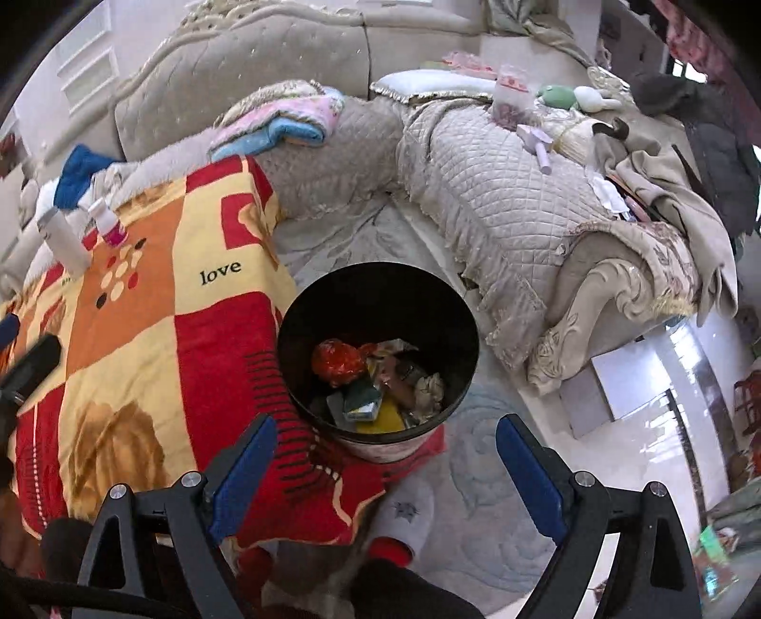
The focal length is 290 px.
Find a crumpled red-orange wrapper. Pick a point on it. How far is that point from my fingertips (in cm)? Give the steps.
Where the fingertips would meet: at (385, 419), depth ≈ 12.9 cm
Crumpled red-orange wrapper: at (340, 359), depth ≈ 37.5 cm
Forward = object depth - fingertip depth = 37.5 - 12.9 = 24.6 cm
Right of the fingertips ≈ -5.5 cm
Down from the fingertips ≈ -1.0 cm
Total distance = sqrt(forward^2 + right^2 + down^2) = sqrt(24.6^2 + (-5.5)^2 + (-1.0)^2) = 25.2 cm
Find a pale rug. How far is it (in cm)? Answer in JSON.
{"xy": [481, 481], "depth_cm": 62.7}
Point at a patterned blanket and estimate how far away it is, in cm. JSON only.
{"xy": [157, 328], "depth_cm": 26.4}
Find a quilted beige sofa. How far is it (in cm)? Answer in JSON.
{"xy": [500, 190], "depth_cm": 62.7}
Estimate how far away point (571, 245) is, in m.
0.491
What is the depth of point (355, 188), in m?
1.113
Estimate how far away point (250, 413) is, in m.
0.225
